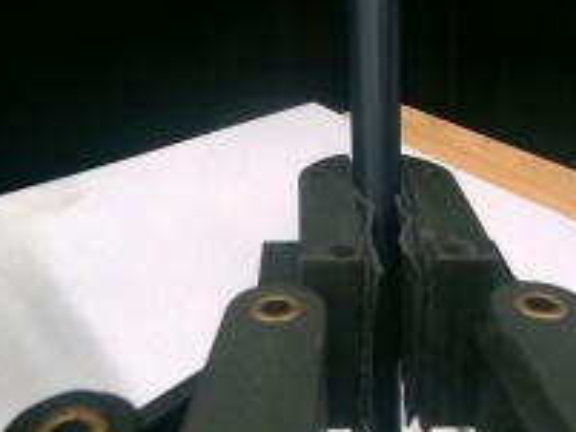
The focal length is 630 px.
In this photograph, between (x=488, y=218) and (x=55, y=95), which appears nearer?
(x=488, y=218)

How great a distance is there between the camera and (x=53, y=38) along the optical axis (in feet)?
2.868

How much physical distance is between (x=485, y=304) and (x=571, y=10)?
5.465ft

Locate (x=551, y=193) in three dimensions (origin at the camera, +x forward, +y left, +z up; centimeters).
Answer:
(49.0, -21.2, 1.9)

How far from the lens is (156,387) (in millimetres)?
320

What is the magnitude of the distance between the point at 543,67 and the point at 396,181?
169.7cm

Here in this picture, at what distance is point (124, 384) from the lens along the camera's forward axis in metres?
0.323

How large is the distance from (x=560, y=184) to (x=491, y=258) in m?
0.470

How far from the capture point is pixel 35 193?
1.663 ft

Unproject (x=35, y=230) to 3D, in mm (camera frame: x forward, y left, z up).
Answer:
(455, 180, -9)

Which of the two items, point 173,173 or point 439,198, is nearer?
point 439,198

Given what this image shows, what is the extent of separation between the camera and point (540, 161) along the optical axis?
0.537 meters

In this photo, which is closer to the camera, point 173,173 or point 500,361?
point 500,361

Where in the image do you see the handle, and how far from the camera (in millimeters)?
[371, 44], 87 millimeters

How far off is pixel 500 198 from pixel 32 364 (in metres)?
0.325

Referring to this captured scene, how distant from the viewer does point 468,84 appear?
5.288 ft

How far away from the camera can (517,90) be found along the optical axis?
5.496 feet

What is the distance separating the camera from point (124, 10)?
0.927 meters
